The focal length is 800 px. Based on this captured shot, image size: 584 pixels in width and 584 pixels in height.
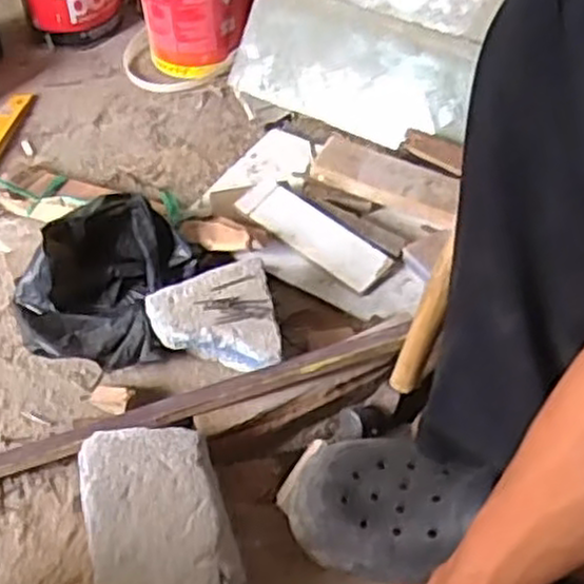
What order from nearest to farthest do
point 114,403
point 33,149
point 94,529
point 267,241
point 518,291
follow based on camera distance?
point 518,291
point 94,529
point 114,403
point 267,241
point 33,149

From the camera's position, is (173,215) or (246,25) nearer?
(173,215)

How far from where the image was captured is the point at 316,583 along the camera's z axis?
26.52 inches

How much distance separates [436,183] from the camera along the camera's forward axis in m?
0.905

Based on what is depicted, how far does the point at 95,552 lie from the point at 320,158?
512mm

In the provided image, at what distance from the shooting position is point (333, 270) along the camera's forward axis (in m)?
0.877

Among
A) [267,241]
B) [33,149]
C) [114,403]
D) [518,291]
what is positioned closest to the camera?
[518,291]

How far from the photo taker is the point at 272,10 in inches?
41.48

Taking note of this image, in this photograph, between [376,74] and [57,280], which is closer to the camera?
[57,280]

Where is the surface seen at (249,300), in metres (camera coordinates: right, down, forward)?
(-0.043, 0.009, 0.780)

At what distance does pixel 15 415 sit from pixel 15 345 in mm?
91

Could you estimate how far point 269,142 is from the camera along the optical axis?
3.406 ft

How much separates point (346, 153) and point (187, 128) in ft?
0.830

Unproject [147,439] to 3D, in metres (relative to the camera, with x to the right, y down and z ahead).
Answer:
(-0.124, 0.126, 0.667)

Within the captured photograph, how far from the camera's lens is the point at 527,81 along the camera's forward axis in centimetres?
39.9

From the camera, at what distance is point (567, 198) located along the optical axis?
422mm

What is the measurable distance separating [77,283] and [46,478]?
22.2 cm

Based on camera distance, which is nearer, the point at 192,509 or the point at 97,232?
the point at 192,509

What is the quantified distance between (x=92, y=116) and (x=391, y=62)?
399mm

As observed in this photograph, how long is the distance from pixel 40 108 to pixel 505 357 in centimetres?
78.6

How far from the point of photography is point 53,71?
115.3 cm

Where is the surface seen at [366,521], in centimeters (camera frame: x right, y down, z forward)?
(5.7, 18.0, 63.1)

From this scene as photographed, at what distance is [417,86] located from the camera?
41.24 inches
